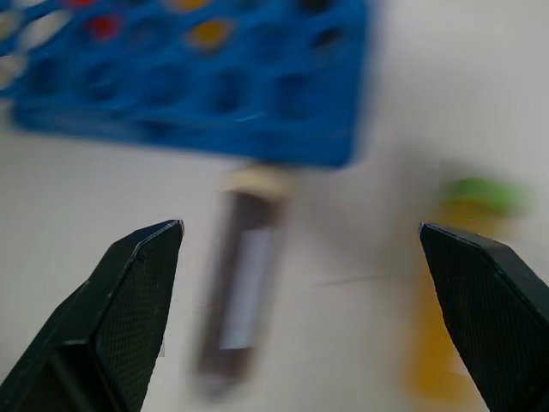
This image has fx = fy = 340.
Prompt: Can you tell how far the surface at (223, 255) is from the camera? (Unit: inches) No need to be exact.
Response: 8 in

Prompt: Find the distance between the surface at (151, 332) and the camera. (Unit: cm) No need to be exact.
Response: 8 cm

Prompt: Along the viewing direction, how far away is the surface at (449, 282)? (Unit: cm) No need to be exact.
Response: 8 cm

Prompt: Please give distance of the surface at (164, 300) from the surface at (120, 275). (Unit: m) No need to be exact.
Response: 0.02 m

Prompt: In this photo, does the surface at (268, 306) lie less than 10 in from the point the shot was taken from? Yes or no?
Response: yes

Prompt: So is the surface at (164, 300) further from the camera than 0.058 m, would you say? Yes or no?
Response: yes

